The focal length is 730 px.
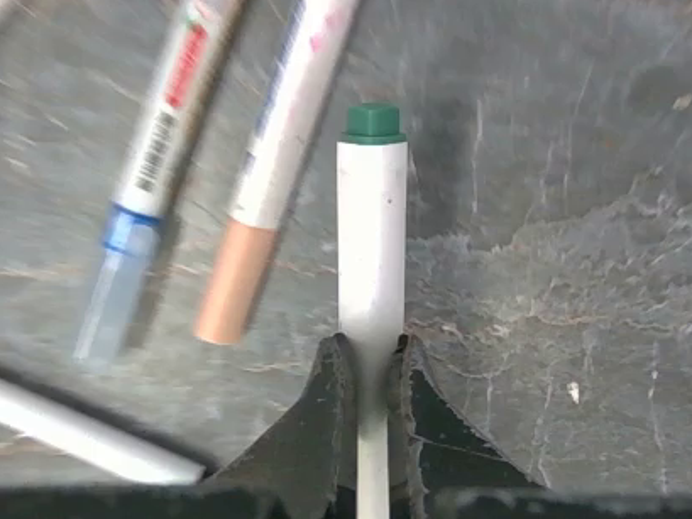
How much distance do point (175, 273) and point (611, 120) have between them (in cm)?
11.2

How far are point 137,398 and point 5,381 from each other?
0.114 ft

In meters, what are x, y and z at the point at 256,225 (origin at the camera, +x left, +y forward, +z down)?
(0.021, 0.176, -0.008)

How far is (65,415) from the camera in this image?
18.7 centimetres

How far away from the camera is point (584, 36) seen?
168 millimetres

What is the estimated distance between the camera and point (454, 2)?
0.170 meters

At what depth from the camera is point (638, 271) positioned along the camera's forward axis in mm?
175

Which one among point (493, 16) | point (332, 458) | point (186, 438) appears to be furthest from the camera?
point (186, 438)

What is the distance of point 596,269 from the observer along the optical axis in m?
0.176

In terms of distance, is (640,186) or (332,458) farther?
(640,186)

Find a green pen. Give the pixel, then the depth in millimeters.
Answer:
[371,227], 135 millimeters

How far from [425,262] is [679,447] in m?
0.080

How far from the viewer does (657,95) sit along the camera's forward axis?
0.169m

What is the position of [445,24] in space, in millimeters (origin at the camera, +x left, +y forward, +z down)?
(-24, 171, -55)

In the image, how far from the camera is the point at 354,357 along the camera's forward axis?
5.26 inches

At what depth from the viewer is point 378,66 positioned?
0.568ft

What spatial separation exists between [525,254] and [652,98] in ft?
0.154

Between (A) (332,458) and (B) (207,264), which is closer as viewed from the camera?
(A) (332,458)
